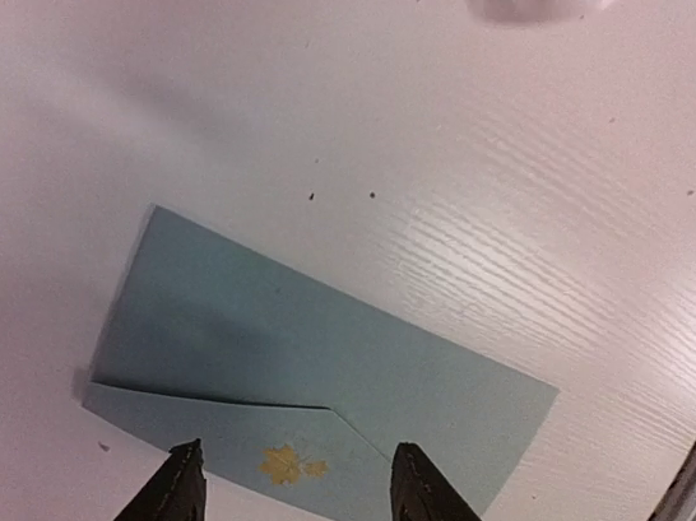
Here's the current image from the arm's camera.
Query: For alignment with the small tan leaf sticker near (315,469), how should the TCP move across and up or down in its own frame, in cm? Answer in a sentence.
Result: Relative to where the gripper currently aims, the small tan leaf sticker near (315,469) lies 0.7 centimetres right and 9.7 centimetres down.
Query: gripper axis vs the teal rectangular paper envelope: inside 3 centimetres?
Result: no
